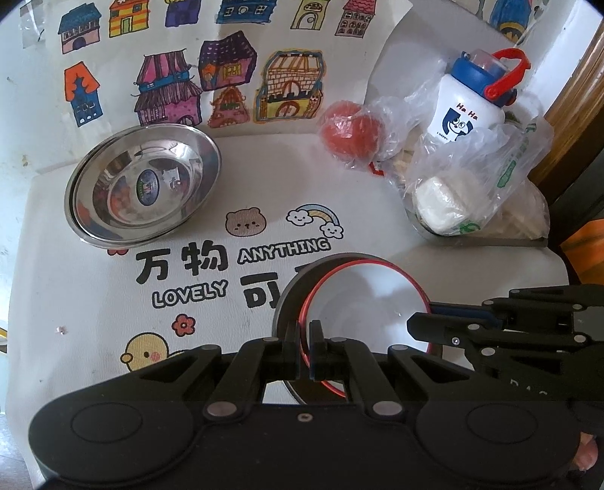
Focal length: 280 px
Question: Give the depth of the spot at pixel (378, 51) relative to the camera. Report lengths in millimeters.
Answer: 264

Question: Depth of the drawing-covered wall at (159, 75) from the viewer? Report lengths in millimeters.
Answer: 215

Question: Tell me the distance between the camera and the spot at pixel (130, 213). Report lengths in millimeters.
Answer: 231

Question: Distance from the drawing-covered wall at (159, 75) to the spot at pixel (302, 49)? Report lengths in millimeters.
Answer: 156

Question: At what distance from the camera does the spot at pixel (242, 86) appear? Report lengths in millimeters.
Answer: 265

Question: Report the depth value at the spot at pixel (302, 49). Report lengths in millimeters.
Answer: 246

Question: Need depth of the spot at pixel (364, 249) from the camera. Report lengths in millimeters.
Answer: 278

